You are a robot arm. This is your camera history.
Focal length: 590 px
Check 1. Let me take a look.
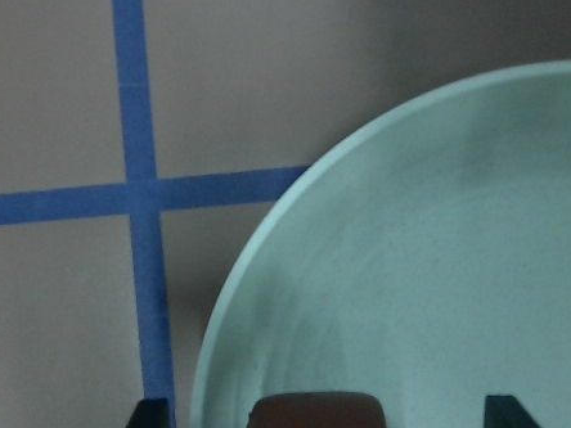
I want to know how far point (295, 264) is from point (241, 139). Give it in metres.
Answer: about 0.042 m
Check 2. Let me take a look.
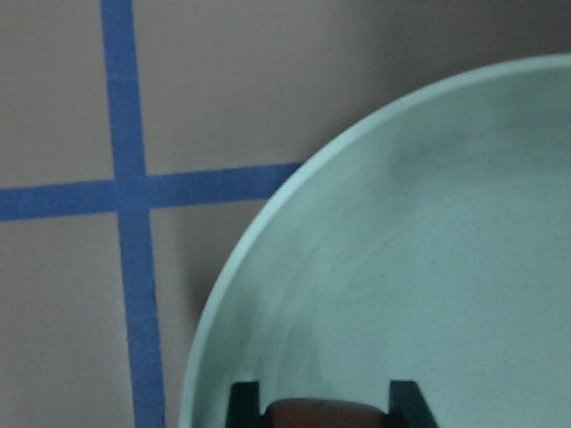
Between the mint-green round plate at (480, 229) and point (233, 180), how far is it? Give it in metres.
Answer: about 0.072 m
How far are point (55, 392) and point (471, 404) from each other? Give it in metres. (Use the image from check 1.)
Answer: about 0.127 m
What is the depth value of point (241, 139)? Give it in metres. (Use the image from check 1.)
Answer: about 0.181 m
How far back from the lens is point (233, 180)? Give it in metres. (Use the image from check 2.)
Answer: about 0.175 m
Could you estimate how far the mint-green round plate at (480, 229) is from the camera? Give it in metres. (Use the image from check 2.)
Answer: about 0.167 m
